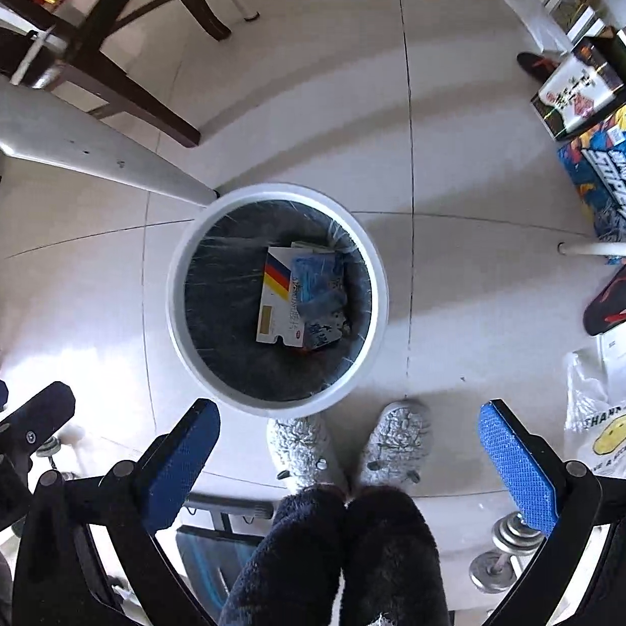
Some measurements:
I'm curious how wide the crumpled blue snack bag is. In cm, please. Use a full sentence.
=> To grasp the crumpled blue snack bag, the gripper must open about 6.6 centimeters.
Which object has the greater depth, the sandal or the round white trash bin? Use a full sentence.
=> In terms of distance to the camera, between the sandal and the round white trash bin the larger belongs to the sandal.
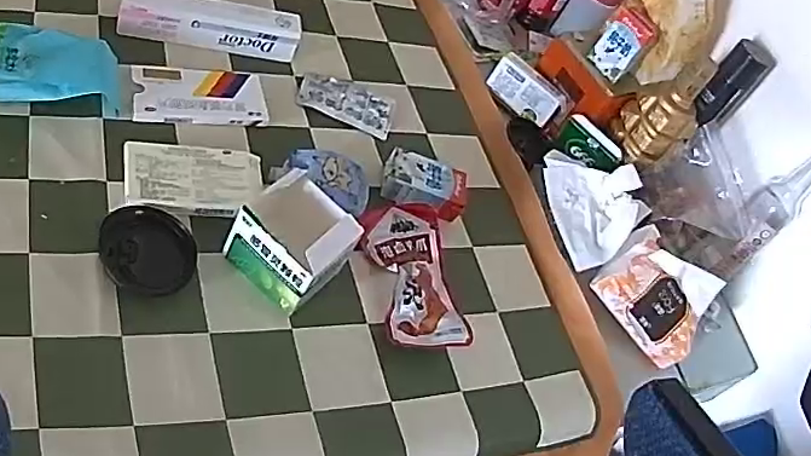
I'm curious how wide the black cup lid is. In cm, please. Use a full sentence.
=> To grasp the black cup lid, the gripper must open about 9.0 centimeters.
